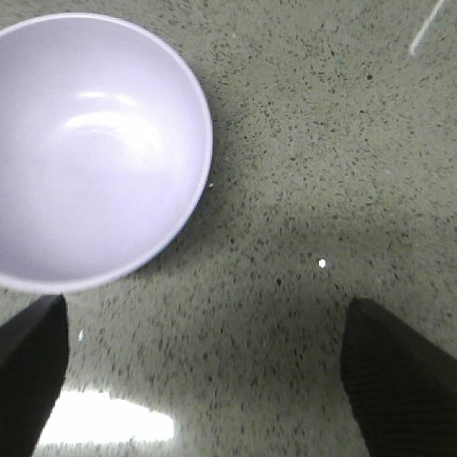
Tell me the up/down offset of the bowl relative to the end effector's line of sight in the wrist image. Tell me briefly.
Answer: Looks like 1.3 cm up.
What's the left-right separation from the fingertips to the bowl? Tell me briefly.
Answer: 8.0 cm to the left, roughly.
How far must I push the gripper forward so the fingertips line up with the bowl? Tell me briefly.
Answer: Close to 16.0 cm.
